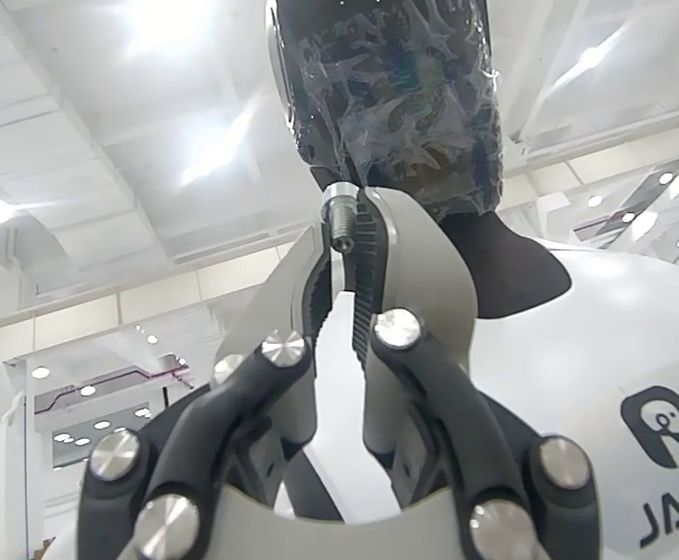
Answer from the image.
Distance between the surface at <530, 391> and the surface at <670, 113> please
[a] 3.71 meters [b] 5.75 meters
Answer:
[b] 5.75 meters
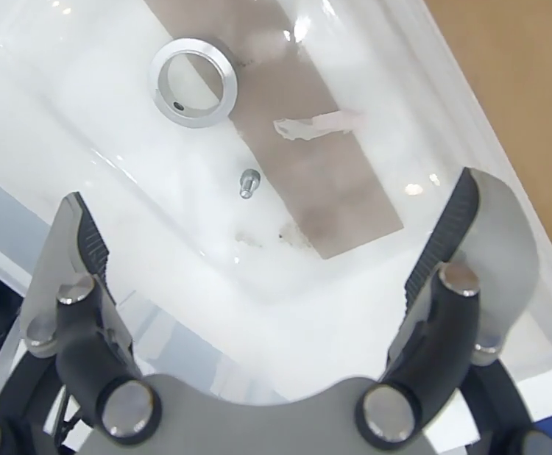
Distance between the surface at <298, 312> and the surface at <383, 6> please
[a] 0.84 meters [b] 0.12 meters [c] 0.23 meters [d] 0.44 meters
Answer:
[c] 0.23 meters
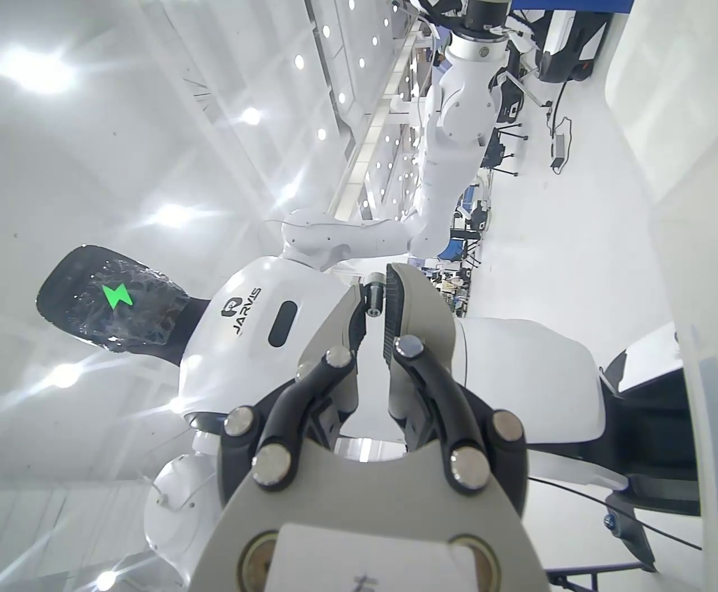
Distance between the surface at <280, 360> and the surface at <299, 18> please
[a] 5.83 meters [b] 2.73 meters
Answer:
[a] 5.83 meters
